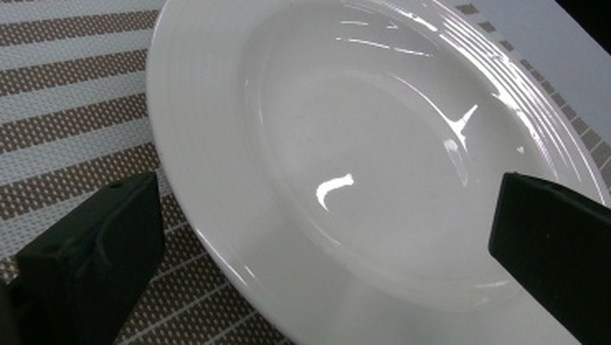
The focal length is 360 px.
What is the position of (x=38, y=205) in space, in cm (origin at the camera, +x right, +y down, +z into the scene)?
(-8.3, 1.0, 10.7)

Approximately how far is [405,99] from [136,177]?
6.07 inches

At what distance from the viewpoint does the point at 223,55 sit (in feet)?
0.426

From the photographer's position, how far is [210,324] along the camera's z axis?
0.110 m

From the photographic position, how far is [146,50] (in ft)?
0.506

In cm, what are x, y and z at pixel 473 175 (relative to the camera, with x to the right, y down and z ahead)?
(8.6, 0.2, 18.9)

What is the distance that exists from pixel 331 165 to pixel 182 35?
0.251ft

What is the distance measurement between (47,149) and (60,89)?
0.026m

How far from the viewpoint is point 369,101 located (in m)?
0.187

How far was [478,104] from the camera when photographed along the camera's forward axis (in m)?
0.204

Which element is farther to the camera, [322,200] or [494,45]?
[494,45]

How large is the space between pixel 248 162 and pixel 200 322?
0.172 ft

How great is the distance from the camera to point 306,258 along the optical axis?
0.104 meters

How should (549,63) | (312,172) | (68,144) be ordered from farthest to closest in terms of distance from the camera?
1. (549,63)
2. (312,172)
3. (68,144)

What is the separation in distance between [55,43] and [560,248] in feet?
0.587

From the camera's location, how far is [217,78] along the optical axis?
0.403ft

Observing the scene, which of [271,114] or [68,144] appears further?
[271,114]

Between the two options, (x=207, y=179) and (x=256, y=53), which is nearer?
(x=207, y=179)

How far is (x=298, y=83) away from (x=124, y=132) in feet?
0.257

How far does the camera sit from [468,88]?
206 millimetres

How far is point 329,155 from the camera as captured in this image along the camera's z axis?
15.7 centimetres

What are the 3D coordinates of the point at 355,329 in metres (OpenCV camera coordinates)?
(0.013, 0.042, 0.096)

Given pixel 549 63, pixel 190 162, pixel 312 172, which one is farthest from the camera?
pixel 549 63
